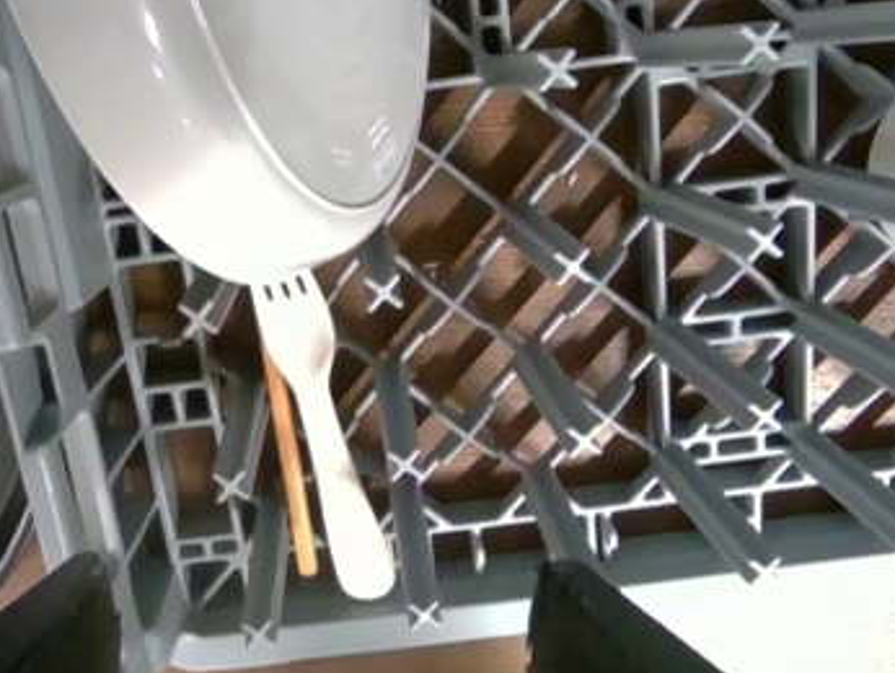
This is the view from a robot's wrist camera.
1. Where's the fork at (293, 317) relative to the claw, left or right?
left
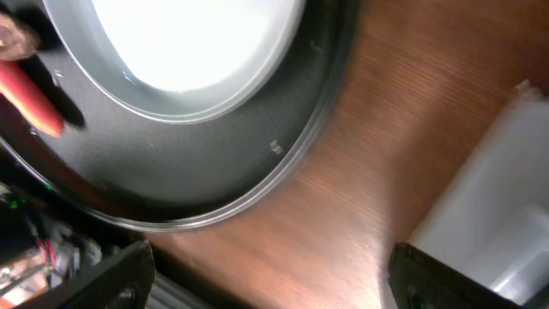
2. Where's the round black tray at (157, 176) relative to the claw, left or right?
left
